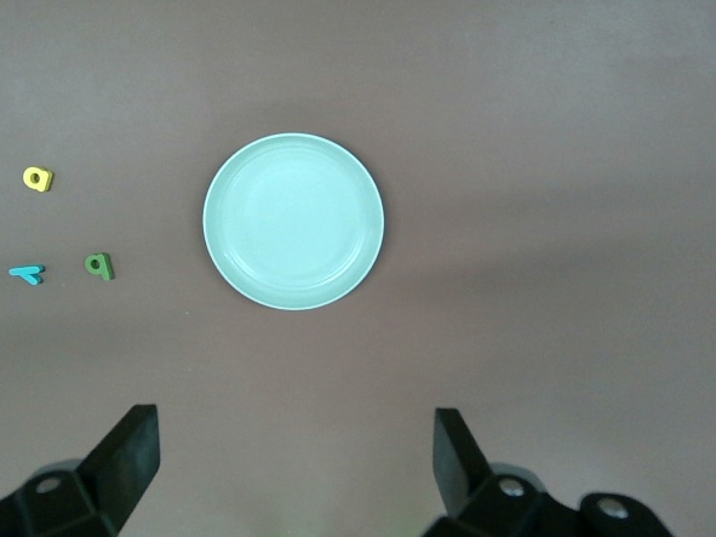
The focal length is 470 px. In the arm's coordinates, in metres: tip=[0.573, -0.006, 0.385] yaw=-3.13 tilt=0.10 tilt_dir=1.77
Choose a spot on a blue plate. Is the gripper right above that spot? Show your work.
Blue plate: pixel (295, 218)
Going straight down, the gripper lands at: (311, 227)
Offset right in the picture ≈ -0.019 m
Offset up in the picture ≈ 0.011 m
Picture right, in the arm's axes = (cos(yaw), sin(yaw)) = (cos(-3.13), sin(-3.13)) = (-1.000, -0.012)
Picture up, in the arm's axes = (-sin(yaw), cos(yaw)) = (0.012, -1.000)
Move = offset right * picture right + offset up * picture up = -0.019 * (-1.000, -0.012) + 0.011 * (0.012, -1.000) = (0.019, -0.011) m
Goal = tip + move = (0.573, -0.006) + (0.019, -0.011) = (0.592, -0.017) m
Distance to move = sqrt(0.019^2 + (-0.011)^2) = 0.022 m
Lined up (within 0.02 m)? 0.022 >= 0.02, so no
